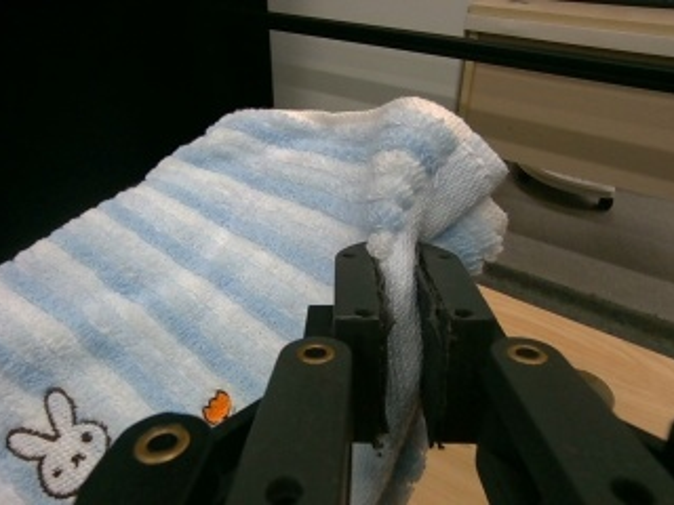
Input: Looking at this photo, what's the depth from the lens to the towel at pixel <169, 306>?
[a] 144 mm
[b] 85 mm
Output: a
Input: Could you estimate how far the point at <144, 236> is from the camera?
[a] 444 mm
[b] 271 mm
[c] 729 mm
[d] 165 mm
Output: d
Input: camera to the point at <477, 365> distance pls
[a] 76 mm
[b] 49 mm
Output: a
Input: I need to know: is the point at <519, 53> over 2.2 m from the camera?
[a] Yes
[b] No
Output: b
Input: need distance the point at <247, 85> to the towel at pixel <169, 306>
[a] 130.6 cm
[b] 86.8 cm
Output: a
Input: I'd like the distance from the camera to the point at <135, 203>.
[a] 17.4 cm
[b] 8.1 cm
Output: a
